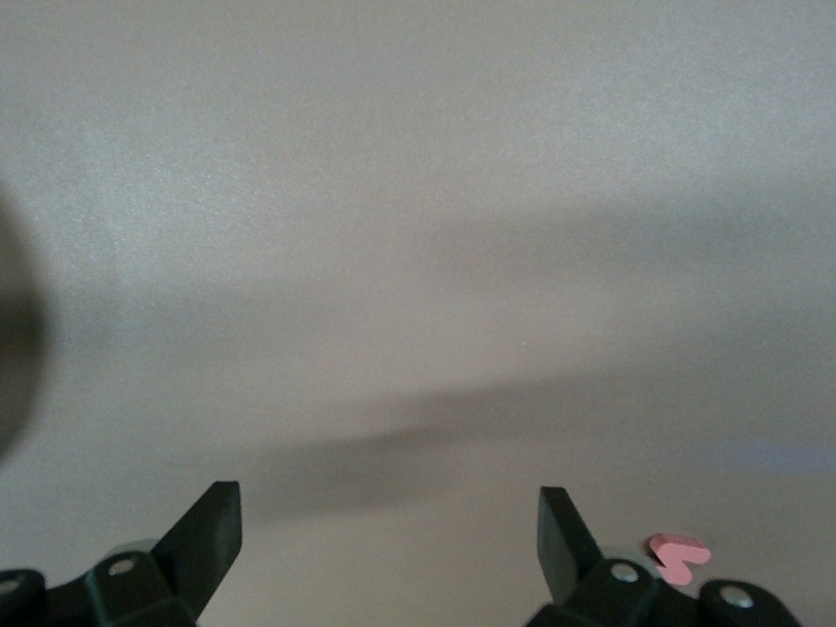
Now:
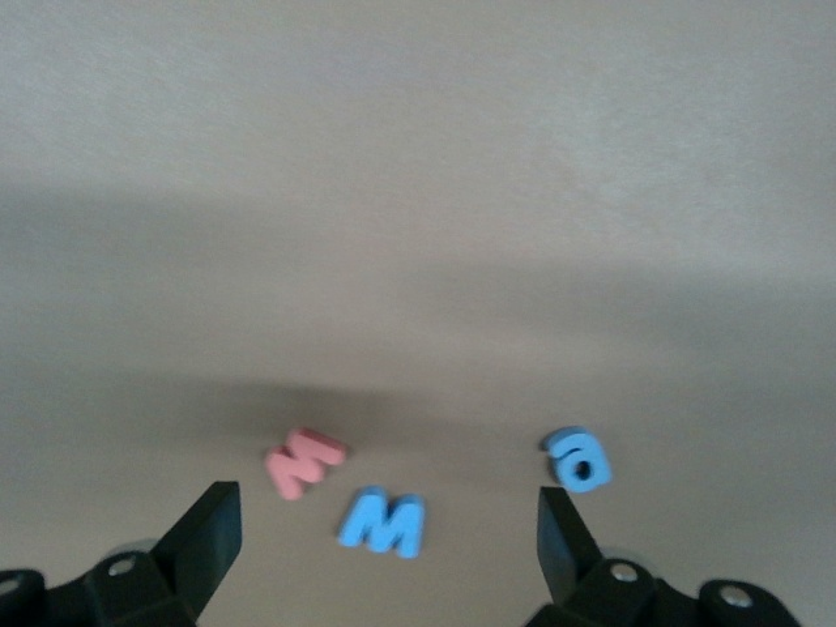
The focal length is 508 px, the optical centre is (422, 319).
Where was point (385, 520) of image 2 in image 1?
hidden
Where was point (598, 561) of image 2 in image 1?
on the gripper
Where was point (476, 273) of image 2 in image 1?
[800, 350]
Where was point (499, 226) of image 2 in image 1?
[815, 301]
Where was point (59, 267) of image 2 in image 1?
[422, 447]
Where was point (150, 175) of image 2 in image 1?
[489, 347]
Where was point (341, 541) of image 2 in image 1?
out of view
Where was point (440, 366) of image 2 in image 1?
[781, 444]
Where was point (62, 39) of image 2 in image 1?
[400, 257]
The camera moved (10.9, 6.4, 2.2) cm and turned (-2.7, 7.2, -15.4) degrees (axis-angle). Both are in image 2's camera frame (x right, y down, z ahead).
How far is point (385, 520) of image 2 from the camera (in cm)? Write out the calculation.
Match in image 1: hidden, so can't triangulate
Estimated depth ~ 25.0 cm
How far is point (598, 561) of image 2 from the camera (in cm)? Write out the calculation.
Match in image 1: it moves with the camera, so can't triangulate
Estimated depth ~ 11.3 cm
